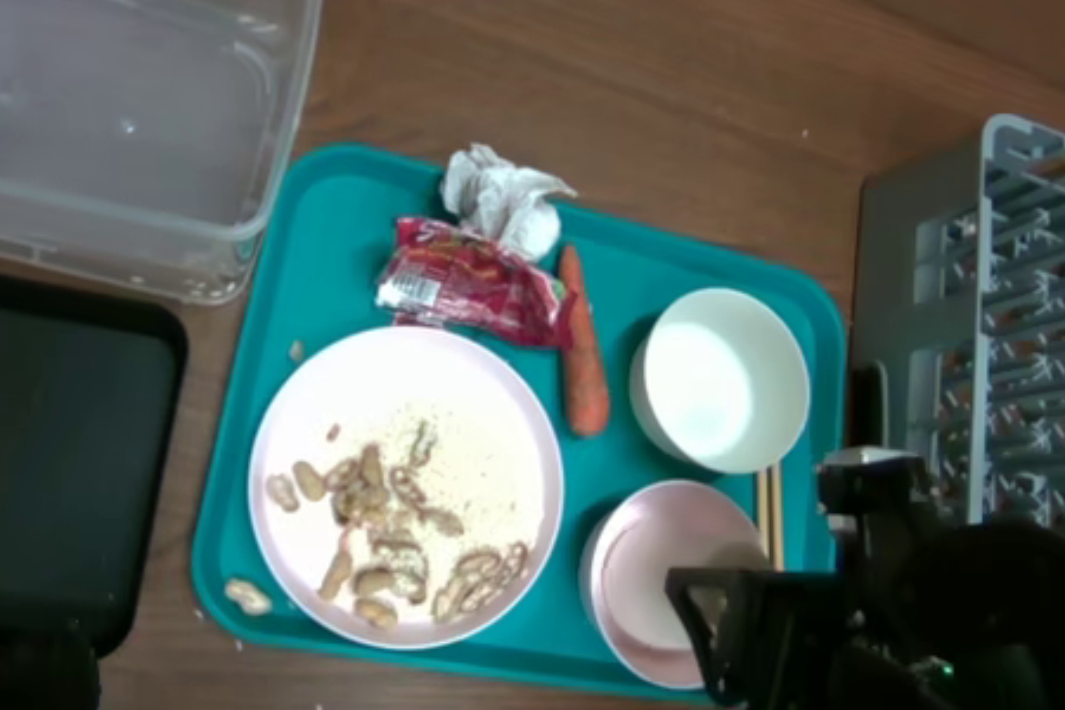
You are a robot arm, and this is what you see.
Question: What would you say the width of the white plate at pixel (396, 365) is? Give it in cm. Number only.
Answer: 18.5

